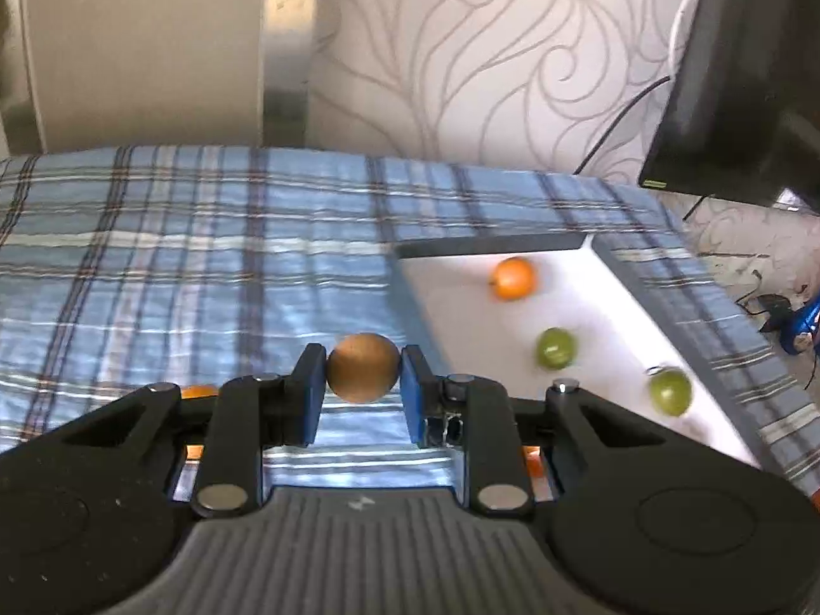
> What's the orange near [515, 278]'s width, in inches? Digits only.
1.3
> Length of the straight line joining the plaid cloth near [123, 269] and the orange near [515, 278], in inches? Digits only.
11.0
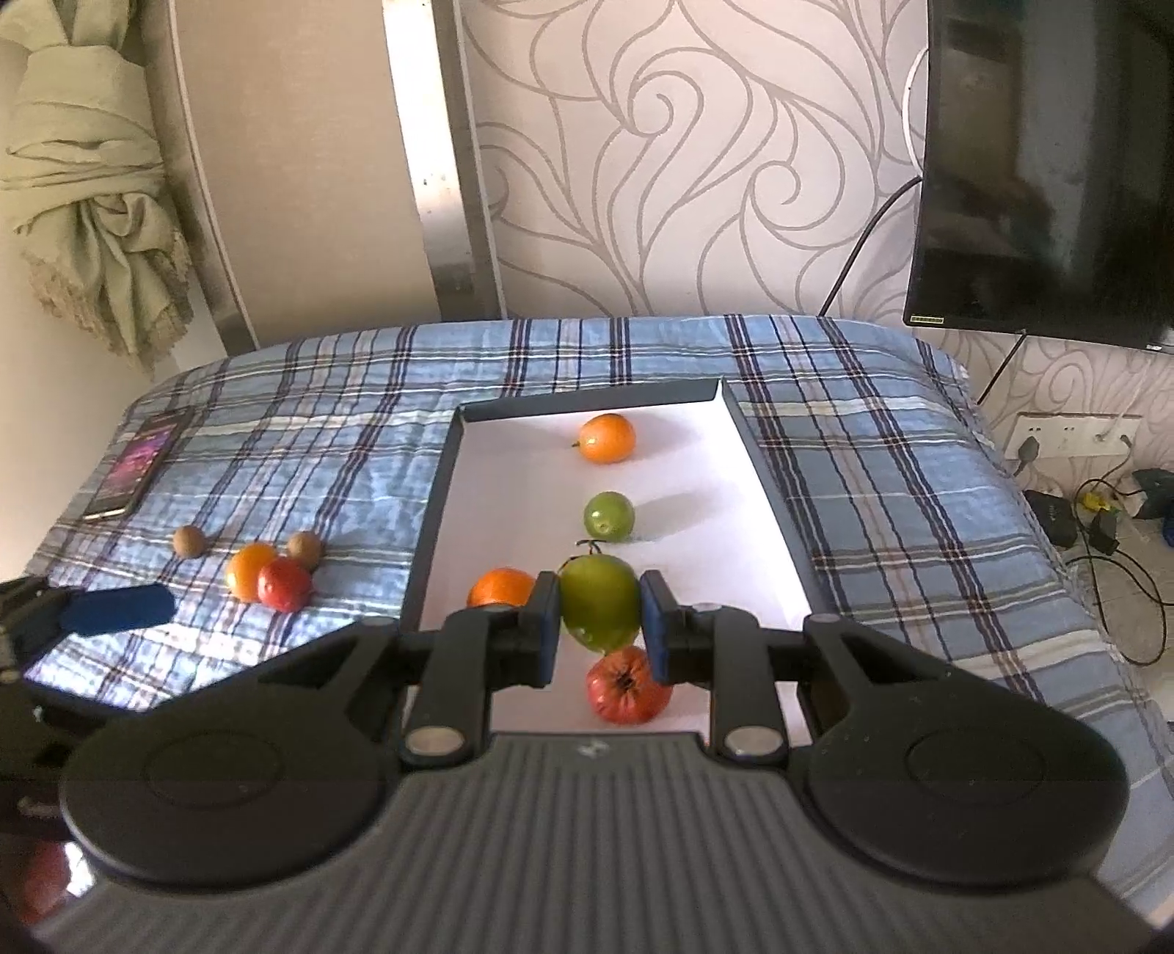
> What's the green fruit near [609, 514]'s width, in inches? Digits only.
1.0
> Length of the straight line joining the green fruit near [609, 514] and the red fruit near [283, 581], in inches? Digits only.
7.2
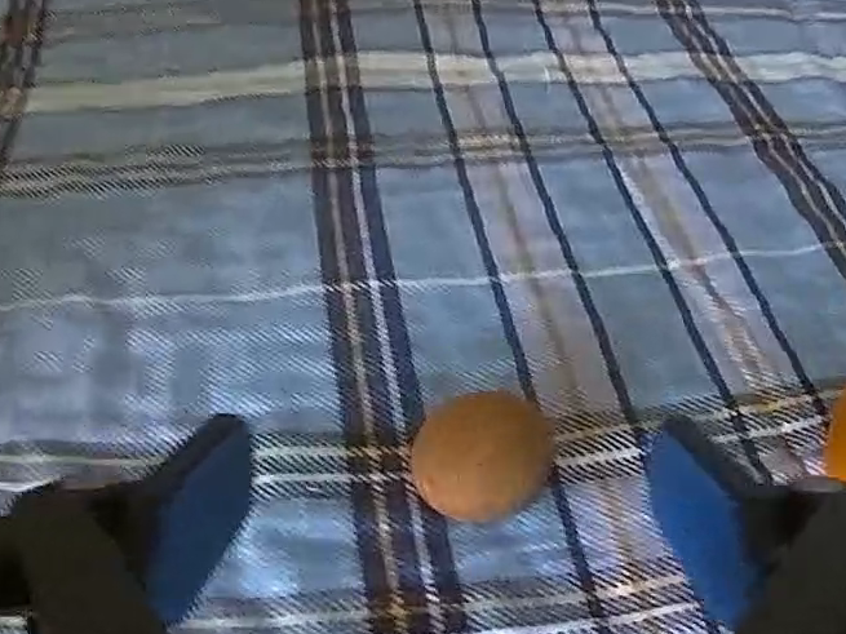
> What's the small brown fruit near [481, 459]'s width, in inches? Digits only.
1.0
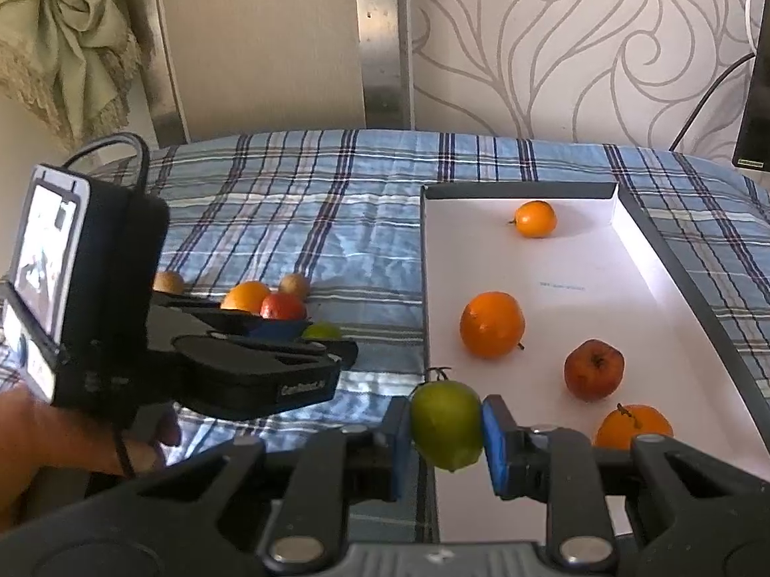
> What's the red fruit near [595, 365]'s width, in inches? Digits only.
1.3
